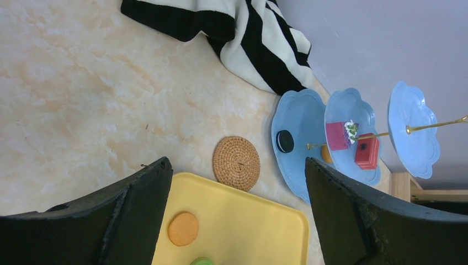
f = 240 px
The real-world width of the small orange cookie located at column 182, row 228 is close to 42 mm.
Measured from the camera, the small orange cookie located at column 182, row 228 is 317 mm away.
